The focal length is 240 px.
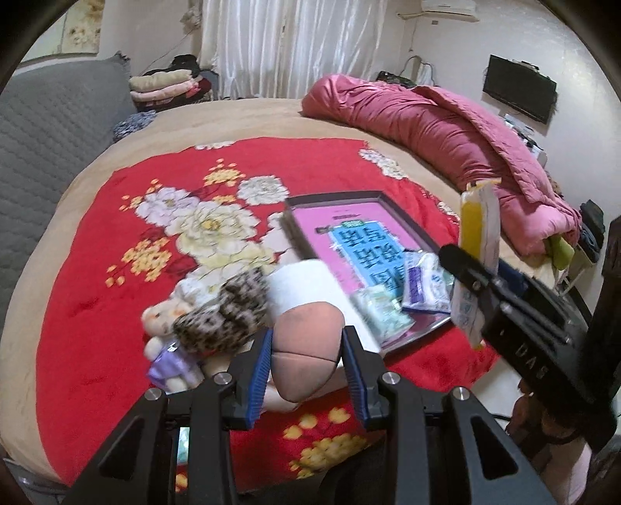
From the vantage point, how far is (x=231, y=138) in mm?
707

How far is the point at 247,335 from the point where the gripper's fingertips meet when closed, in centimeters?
9.8

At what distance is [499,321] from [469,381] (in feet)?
0.955

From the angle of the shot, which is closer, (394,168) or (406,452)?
(406,452)

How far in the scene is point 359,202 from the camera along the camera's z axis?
0.477 meters

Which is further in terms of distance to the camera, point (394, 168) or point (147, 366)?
point (394, 168)

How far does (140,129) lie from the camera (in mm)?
882

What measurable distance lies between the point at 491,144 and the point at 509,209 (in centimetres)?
23.0

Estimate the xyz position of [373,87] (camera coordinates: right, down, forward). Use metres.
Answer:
(0.325, -0.909, 0.893)

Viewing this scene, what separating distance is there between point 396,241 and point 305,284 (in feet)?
0.834

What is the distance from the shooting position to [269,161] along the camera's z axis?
57.3cm

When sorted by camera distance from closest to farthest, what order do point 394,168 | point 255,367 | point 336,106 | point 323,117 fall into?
1. point 255,367
2. point 394,168
3. point 336,106
4. point 323,117

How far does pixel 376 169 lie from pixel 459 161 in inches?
12.46

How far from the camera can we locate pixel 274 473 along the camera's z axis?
178 millimetres

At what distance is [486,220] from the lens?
113 mm

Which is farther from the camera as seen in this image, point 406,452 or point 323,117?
point 323,117

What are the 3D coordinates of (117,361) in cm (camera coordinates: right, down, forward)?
(-23.3, 11.1, 20.6)

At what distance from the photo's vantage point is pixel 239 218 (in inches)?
16.28

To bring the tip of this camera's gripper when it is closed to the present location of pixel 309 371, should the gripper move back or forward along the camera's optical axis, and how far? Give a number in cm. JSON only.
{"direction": "back", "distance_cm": 2.9}

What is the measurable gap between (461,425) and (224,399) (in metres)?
0.076

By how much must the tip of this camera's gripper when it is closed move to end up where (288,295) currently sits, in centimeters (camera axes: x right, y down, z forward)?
(-1.8, -1.1, 9.7)

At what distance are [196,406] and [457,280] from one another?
16.0cm

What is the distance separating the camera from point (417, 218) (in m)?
0.480

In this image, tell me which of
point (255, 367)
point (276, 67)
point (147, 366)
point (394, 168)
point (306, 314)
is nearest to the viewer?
point (255, 367)

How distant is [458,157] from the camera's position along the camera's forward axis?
0.617 meters

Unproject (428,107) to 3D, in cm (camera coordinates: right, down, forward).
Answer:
(48.6, -66.2, 70.4)

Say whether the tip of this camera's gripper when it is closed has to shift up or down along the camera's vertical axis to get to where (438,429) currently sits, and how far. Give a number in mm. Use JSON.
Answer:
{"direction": "down", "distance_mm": 21}
